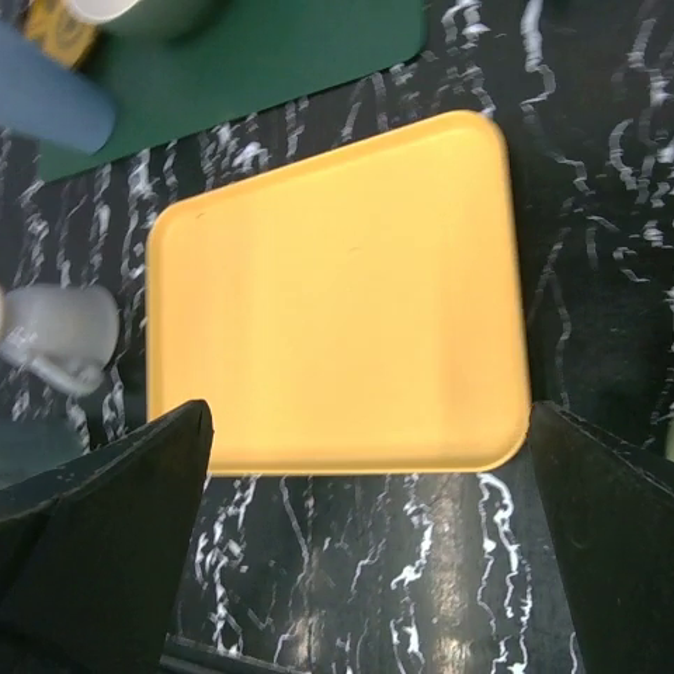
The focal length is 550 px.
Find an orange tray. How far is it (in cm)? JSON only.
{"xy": [333, 294], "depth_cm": 38.5}
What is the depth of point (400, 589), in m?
0.345
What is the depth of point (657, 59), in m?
0.301
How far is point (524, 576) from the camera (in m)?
0.310
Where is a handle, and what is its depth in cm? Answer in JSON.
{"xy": [83, 382], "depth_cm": 47.1}
